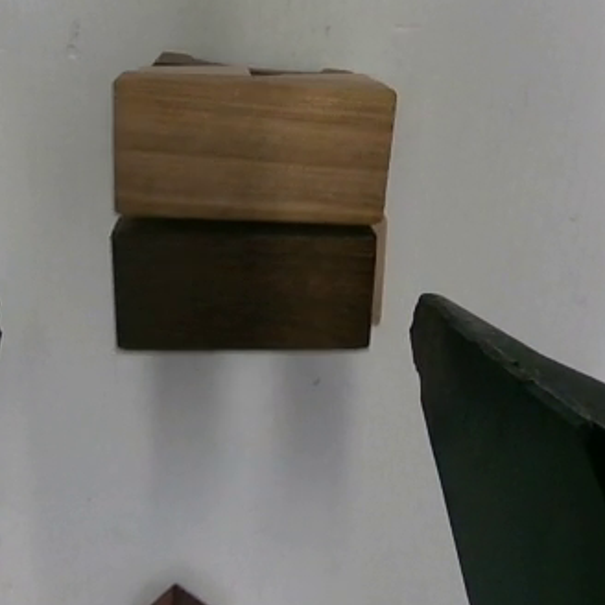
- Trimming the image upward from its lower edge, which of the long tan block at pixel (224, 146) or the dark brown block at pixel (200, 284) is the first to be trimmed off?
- the dark brown block
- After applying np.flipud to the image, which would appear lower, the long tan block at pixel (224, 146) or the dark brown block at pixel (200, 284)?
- the long tan block
